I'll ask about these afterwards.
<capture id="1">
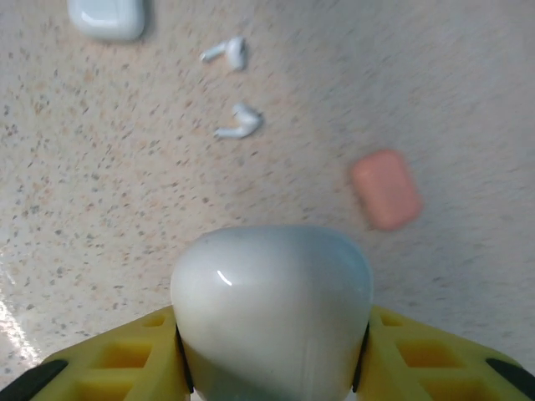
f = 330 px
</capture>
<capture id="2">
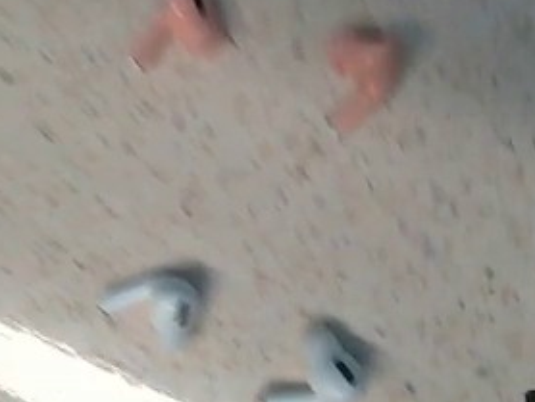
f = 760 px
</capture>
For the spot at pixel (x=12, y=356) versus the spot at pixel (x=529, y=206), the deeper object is the spot at pixel (x=12, y=356).
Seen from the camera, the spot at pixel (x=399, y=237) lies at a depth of 22 cm.
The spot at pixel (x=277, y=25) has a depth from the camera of 23 cm.
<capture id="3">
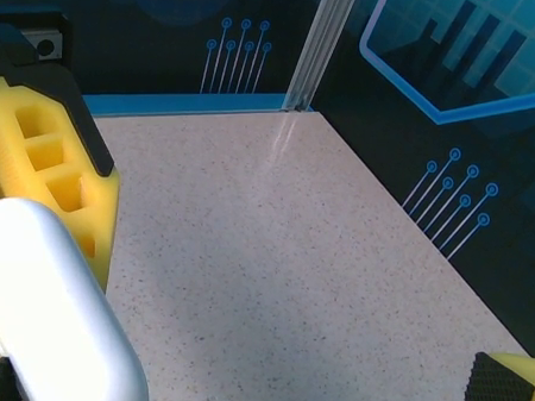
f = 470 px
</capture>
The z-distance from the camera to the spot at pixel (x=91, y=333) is 9 cm.
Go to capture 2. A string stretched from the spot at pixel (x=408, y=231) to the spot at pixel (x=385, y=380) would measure 4 cm.
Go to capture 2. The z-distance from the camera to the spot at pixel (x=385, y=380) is 23 cm.
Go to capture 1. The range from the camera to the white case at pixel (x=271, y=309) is 6 cm.
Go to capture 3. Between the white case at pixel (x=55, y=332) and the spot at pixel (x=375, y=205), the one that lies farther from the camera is the spot at pixel (x=375, y=205).
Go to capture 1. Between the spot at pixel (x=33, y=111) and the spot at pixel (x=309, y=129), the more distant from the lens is the spot at pixel (x=309, y=129).
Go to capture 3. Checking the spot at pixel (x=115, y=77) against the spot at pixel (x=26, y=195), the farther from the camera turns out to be the spot at pixel (x=115, y=77).
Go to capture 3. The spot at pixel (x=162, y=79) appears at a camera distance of 79 cm.
